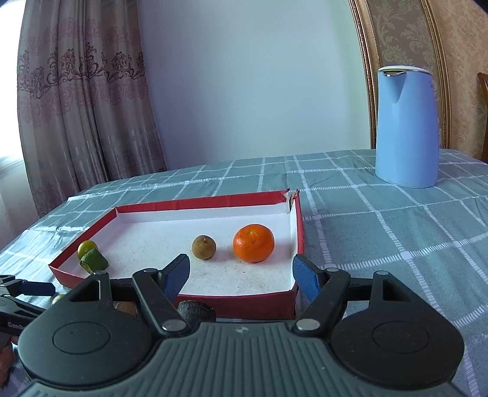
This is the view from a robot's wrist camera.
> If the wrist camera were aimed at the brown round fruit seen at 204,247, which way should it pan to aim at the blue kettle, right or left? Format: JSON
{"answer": "right"}
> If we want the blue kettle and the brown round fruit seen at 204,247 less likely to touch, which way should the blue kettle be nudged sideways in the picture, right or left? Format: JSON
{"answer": "right"}
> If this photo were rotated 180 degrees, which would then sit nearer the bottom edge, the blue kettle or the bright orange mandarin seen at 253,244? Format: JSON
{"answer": "the blue kettle"}
